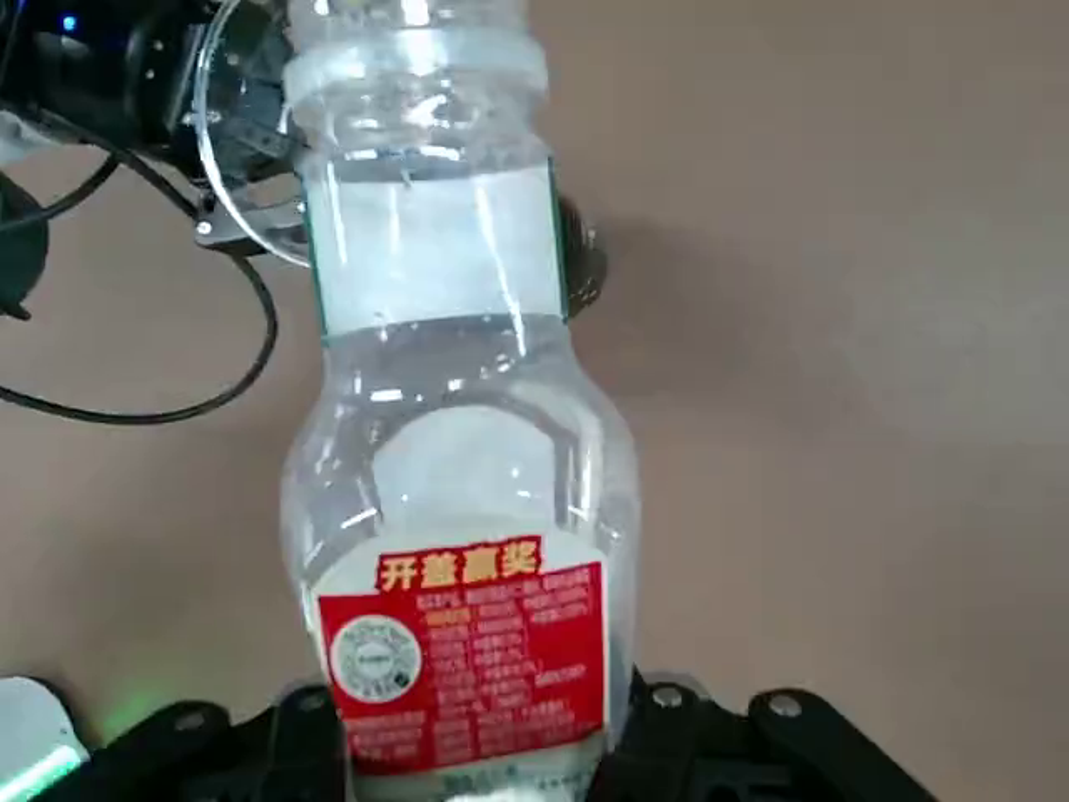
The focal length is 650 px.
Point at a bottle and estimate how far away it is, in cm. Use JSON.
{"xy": [461, 480], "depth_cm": 9.9}
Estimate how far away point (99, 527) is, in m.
0.700
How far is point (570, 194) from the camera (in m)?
0.571
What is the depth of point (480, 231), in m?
0.106
